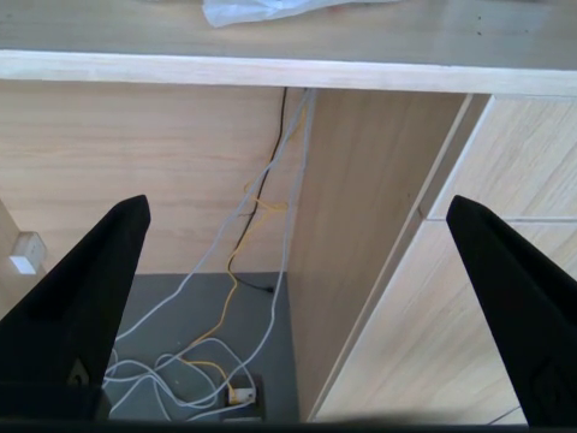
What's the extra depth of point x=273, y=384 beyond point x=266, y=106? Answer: by 22.3 cm
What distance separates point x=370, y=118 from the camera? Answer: I'd estimate 48.4 cm.
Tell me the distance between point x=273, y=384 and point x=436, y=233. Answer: I'd say 79.1 cm.
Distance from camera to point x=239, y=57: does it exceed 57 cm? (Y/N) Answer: N
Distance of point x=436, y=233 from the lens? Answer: The camera is 37.9 cm from point x=436, y=233.
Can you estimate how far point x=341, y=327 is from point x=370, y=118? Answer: I'd say 31.9 cm.
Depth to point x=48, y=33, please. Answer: The camera is 23.4 cm from point x=48, y=33.
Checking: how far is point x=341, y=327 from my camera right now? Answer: Depth: 61.0 cm.
